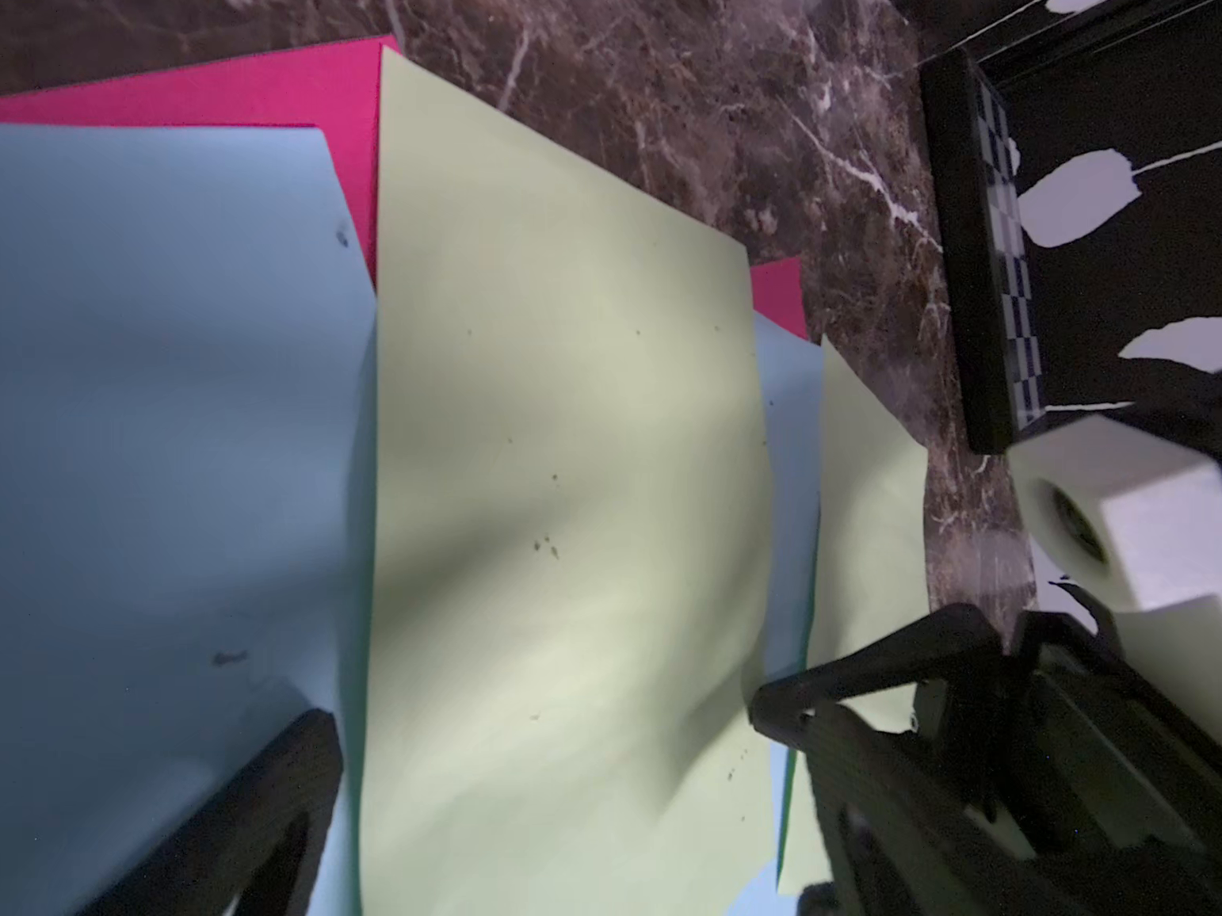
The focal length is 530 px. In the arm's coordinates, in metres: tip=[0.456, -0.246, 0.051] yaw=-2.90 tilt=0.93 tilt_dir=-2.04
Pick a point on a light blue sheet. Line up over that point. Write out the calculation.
Light blue sheet: pixel (97, 303)
Spot straight below the gripper: (484, 693)
Offset right in the picture ≈ -0.072 m
Offset up in the picture ≈ 0.065 m
Picture right, in the arm's axes = (cos(yaw), sin(yaw)) = (cos(-2.90), sin(-2.90)) = (-0.971, -0.239)
Picture up, in the arm's axes = (-sin(yaw), cos(yaw)) = (0.239, -0.971)
Move = offset right · picture right + offset up · picture up = -0.072 · (-0.971, -0.239) + 0.065 · (0.239, -0.971) = (0.085, -0.046) m
Goal = tip + move = (0.456, -0.246) + (0.085, -0.046) = (0.541, -0.292) m
Distance to move = √(0.085² + (-0.046)²) = 0.097 m
Lined up before the move (within 0.02 m)? 0.097 ≥ 0.02, so no
